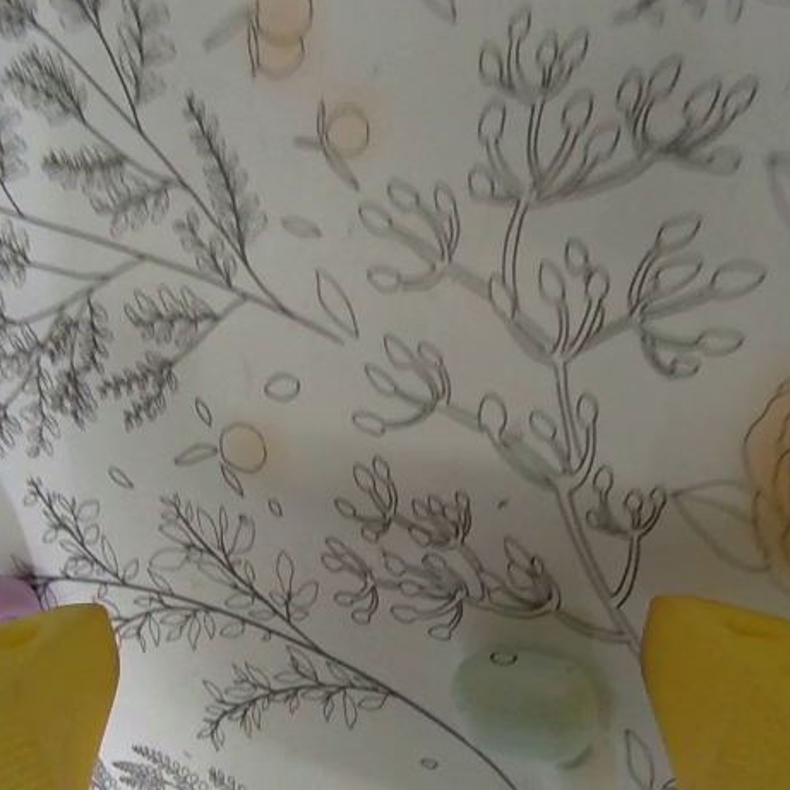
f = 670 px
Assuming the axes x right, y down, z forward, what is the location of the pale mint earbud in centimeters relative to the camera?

(2.4, 5.0, 10.2)

